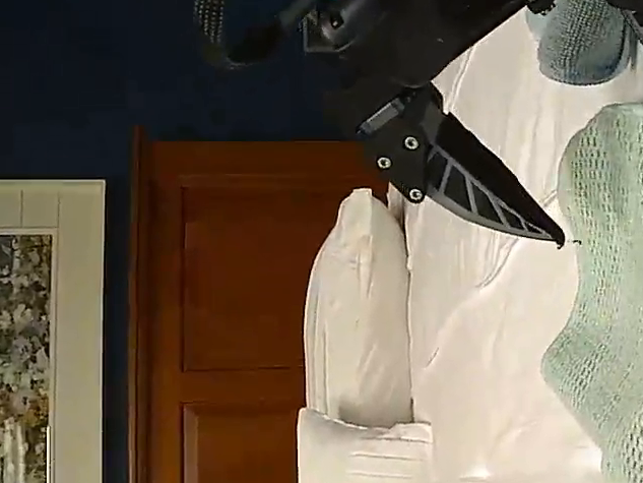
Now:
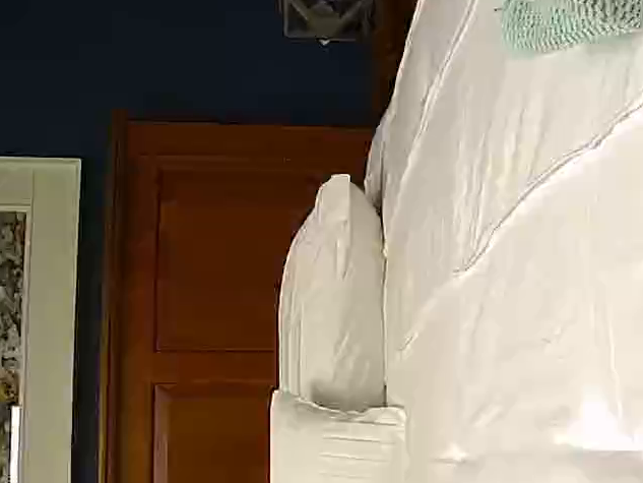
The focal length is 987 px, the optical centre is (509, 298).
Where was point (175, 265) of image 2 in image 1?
[201, 284]
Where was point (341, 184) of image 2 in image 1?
[363, 199]
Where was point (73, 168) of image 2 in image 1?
[98, 189]
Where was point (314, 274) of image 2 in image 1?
[338, 290]
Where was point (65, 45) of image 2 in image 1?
[86, 67]
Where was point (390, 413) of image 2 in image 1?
[417, 429]
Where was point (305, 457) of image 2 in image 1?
[332, 474]
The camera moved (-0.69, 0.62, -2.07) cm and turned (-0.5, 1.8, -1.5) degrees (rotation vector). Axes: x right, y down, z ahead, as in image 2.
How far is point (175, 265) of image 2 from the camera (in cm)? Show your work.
In image 1: (201, 284)
Lens distortion: small
Corrected for the turn = (201, 284) rotated by (0.5, -1.8, 1.5) degrees = (167, 267)
Disparity in x = 167 − 175 = -8 px, too small to triangulate
Depth ≈ 219.8 cm
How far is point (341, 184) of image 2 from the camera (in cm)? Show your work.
In image 1: (363, 199)
Lens distortion: small
Corrected for the turn = (363, 199) rotated by (0.5, -1.8, 1.5) degrees = (334, 186)
Disparity in x = 334 − 341 = -7 px, too small to triangulate
Depth ≈ 163.0 cm
